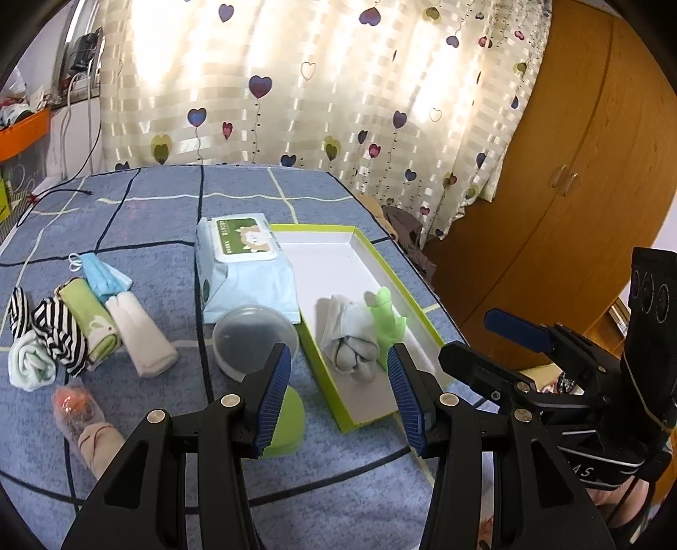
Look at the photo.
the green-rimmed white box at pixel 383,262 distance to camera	37.6 centimetres
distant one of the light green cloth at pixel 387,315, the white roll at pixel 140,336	the light green cloth
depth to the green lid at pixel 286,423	15.4 centimetres
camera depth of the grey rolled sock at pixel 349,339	24.6 centimetres
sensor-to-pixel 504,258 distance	85.8 centimetres
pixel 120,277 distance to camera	22.6 centimetres
